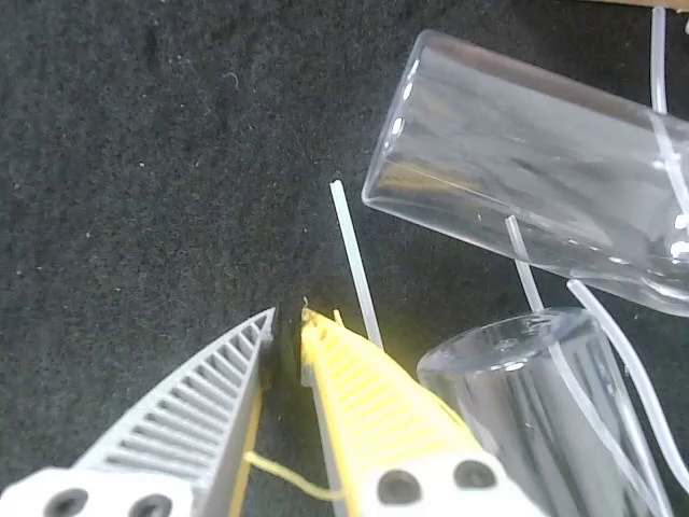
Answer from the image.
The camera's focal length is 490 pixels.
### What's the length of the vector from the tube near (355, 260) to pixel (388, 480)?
0.071 m or so.

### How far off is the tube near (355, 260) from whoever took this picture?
0.137 m from the camera.

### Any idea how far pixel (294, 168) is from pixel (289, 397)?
~0.064 m

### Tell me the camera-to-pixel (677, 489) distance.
The camera is 0.130 m from pixel (677, 489).

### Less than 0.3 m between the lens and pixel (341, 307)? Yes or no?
Yes.

